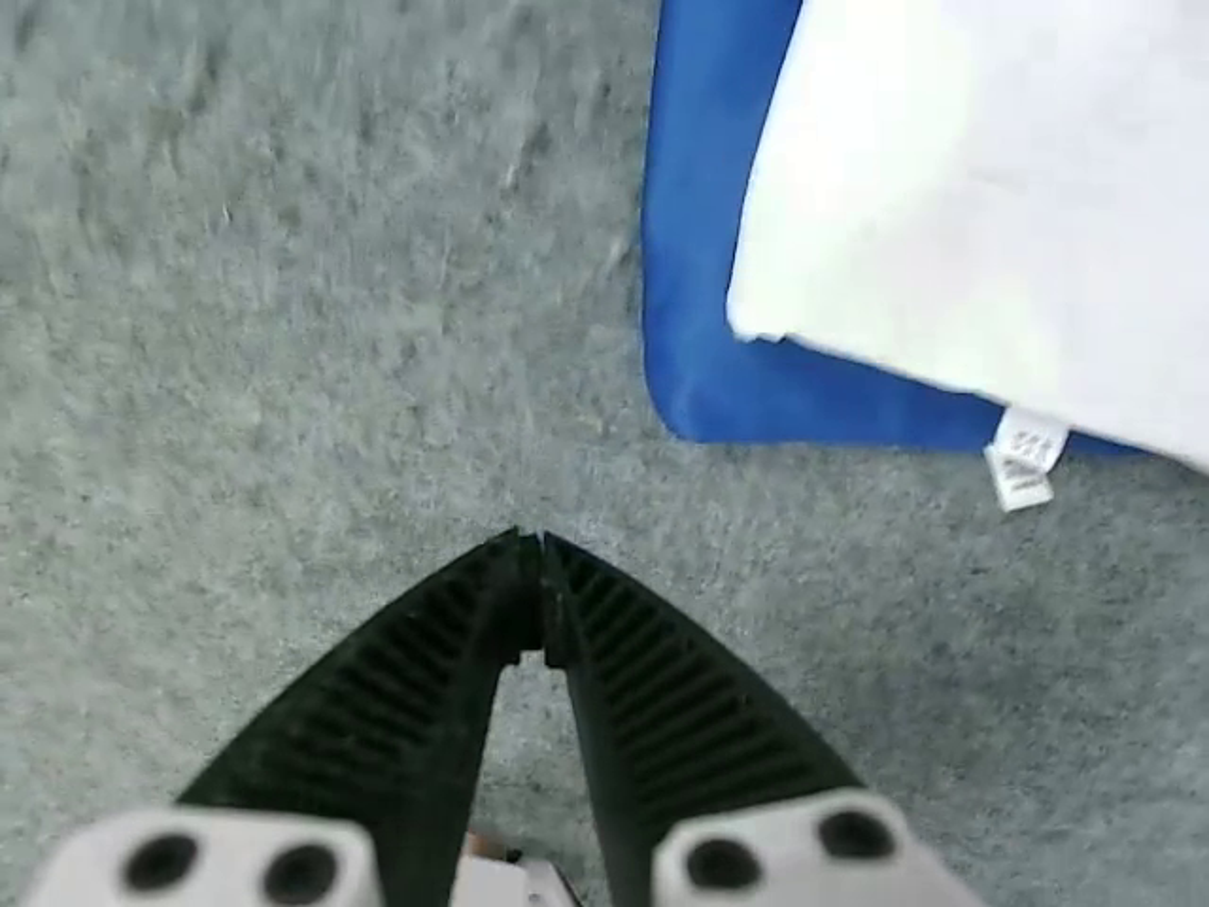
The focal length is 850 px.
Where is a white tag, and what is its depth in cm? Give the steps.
Position in the image: (1030, 439)
Opposite edges: (998, 427), (1061, 452)
Span in pixels = sqrt((1061 - 998)^2 + (452 - 427)^2) = 68 px
Actual span ≈ 1.6 cm
Distance from the camera = focal length * actual span / span in pixels = 850 * 1.6 / 68 = 20.0 cm
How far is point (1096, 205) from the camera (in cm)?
19.3
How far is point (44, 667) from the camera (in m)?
0.27
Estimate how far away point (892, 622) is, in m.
0.27
